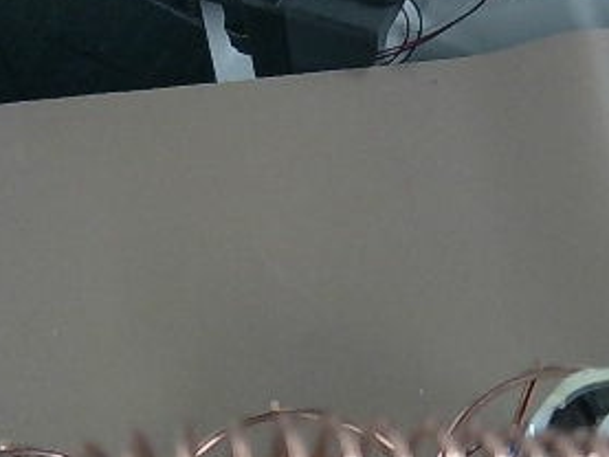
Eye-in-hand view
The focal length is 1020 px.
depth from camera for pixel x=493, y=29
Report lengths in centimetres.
That's 63.5 centimetres.
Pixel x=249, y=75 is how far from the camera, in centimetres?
It's 61.8 centimetres away.
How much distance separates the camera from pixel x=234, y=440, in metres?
Estimated at 0.425 metres.
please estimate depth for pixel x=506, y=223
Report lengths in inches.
Roughly 18.7 inches from the viewpoint.
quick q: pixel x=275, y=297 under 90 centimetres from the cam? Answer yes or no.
yes
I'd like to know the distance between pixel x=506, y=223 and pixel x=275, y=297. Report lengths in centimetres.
Somewhere around 11.2 centimetres.
